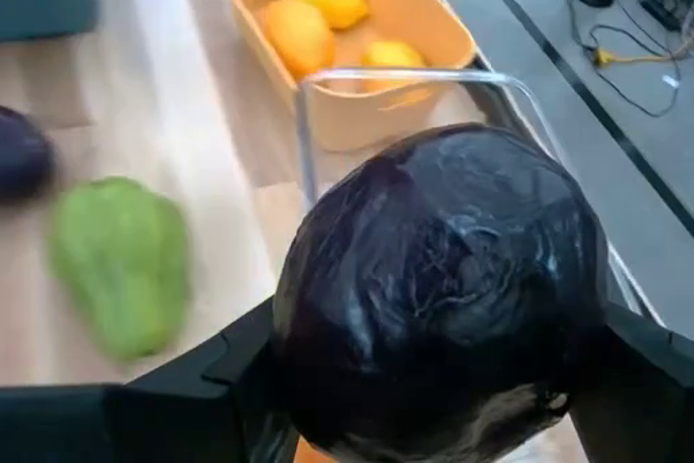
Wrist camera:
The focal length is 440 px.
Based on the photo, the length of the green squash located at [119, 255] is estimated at 0.100 m.
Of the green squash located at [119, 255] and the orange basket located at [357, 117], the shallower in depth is the green squash.
